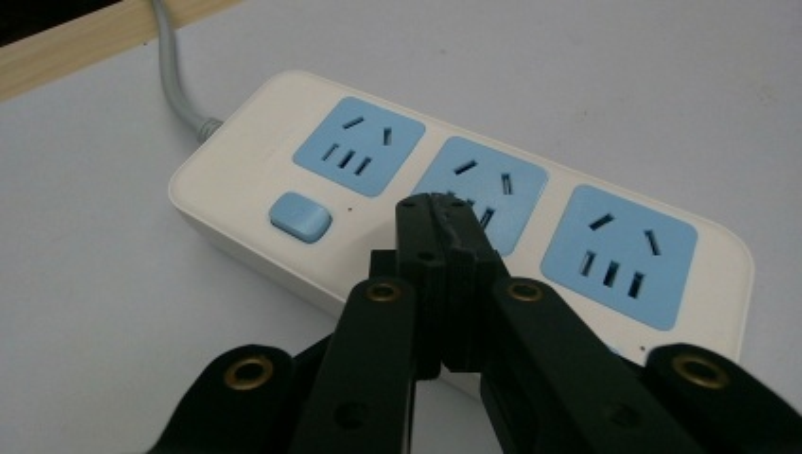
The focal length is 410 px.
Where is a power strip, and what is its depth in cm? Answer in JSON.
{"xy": [294, 184], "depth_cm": 12.9}
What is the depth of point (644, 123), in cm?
16.9
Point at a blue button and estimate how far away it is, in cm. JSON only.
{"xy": [299, 214], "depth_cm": 12.1}
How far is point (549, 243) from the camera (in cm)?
11.2
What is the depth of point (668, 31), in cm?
19.6
